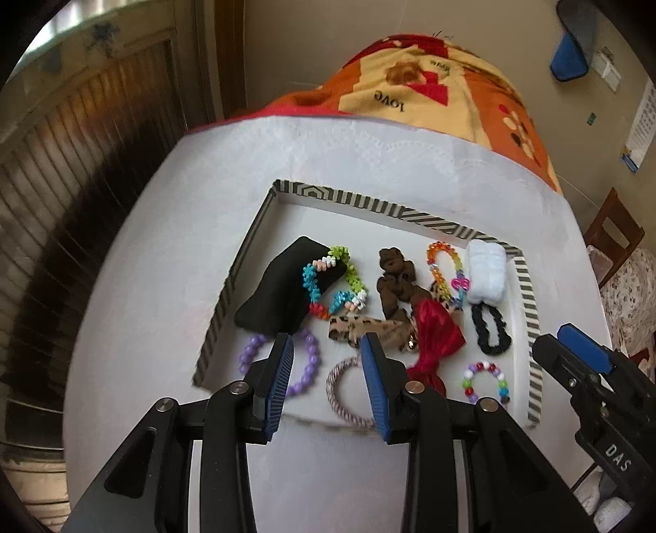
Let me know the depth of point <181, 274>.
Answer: 231 millimeters
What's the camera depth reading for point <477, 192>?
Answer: 302 millimeters
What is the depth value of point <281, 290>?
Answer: 196 millimeters
